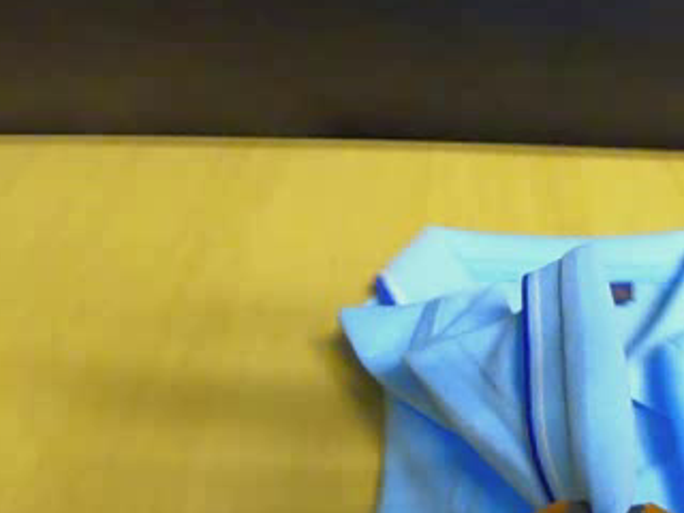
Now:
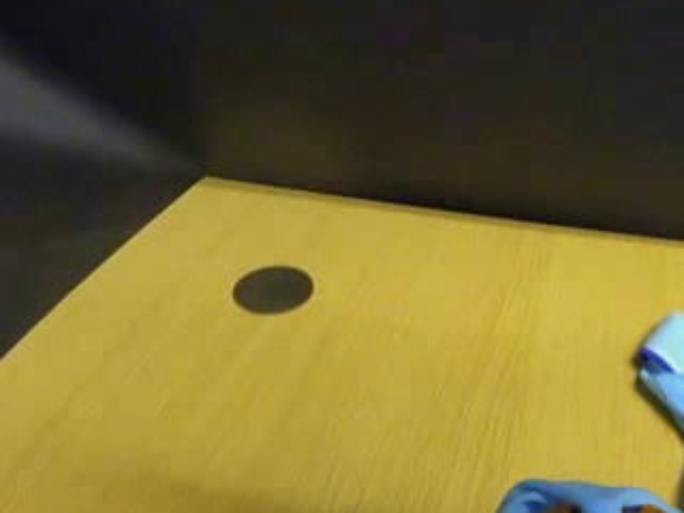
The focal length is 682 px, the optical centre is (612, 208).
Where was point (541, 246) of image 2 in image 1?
[257, 167]
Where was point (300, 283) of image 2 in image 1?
out of view
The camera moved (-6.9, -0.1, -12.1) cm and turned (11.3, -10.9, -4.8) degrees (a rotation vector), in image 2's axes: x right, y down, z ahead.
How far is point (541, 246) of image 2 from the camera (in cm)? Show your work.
Match in image 1: (257, 167)
Lens distortion: too large to triangulate
Depth by eye ≈ 46.2 cm
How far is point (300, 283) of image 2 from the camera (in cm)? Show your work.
Match in image 1: out of view, so can't triangulate
Depth by eye ≈ 39.0 cm
